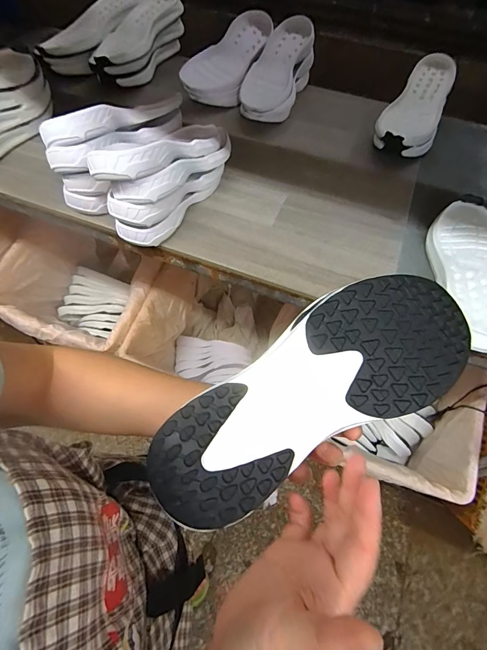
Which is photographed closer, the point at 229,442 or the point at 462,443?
the point at 229,442

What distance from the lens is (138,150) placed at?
0.443m

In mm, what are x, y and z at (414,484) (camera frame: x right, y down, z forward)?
(384, 357, 770)

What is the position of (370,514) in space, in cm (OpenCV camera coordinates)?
(7.7, 11.4, 20.8)

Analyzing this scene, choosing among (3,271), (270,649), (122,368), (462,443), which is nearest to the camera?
(270,649)

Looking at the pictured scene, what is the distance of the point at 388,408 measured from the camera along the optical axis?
255 mm

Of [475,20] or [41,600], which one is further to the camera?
[475,20]

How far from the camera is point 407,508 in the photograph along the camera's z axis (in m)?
1.204

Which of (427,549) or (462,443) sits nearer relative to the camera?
(462,443)

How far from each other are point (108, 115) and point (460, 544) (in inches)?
57.73

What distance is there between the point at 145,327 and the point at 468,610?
4.107ft

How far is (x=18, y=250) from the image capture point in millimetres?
1072

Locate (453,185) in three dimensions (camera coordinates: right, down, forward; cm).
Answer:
(40.0, -26.6, 65.7)

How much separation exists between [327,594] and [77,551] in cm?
15.1

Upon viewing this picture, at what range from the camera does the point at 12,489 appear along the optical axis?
0.192 m

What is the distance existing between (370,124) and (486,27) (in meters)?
1.305

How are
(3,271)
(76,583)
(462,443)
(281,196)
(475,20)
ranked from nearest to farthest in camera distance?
(76,583)
(281,196)
(462,443)
(3,271)
(475,20)

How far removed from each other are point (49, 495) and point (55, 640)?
71 millimetres

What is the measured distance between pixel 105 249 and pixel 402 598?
1578mm

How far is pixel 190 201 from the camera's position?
23.17 inches

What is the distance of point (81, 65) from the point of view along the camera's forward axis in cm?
81.9

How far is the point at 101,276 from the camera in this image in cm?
134.3

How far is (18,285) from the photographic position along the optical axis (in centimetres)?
112.6
